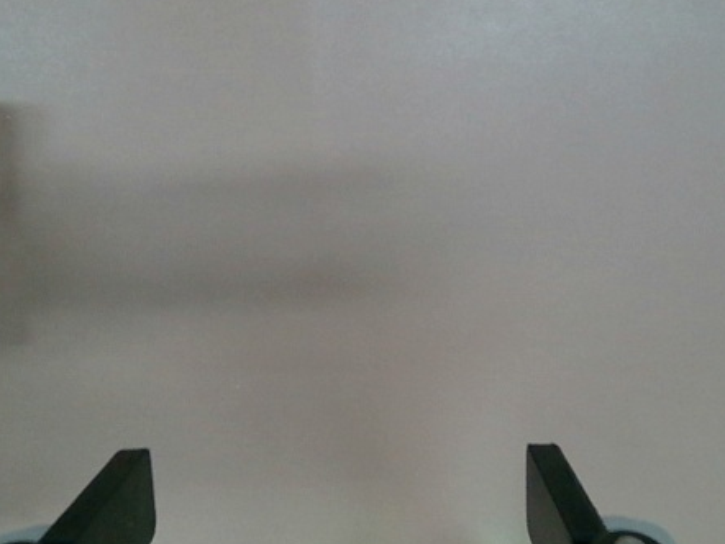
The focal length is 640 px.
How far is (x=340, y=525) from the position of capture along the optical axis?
0.741m

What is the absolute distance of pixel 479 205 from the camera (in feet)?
1.996

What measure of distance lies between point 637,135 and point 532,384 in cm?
27.1

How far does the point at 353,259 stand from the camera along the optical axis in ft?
2.096

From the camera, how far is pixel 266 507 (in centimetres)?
74.3

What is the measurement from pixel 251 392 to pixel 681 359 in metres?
0.448

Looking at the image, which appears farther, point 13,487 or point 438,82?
point 13,487

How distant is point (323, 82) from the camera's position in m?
0.586

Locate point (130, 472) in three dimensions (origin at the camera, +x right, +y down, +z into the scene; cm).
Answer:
(-5.0, 4.3, 14.2)

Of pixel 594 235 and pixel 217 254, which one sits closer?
pixel 594 235

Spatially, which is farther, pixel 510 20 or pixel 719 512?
pixel 719 512

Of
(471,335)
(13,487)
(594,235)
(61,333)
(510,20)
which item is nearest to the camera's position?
(510,20)

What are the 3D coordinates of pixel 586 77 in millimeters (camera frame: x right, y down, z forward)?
(205, -177, 561)

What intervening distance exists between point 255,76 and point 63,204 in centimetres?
24.2

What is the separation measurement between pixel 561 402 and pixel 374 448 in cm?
20.6

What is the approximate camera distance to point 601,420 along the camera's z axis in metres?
0.667

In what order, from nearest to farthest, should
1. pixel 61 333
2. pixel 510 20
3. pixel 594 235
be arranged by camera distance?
pixel 510 20 → pixel 594 235 → pixel 61 333

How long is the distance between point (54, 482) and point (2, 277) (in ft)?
0.825

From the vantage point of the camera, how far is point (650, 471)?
0.680 meters

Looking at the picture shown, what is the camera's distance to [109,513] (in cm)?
13.0

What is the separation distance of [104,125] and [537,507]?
1.945ft

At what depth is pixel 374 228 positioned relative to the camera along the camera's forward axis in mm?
626

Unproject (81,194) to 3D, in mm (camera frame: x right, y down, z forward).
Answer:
(-285, -80, 646)
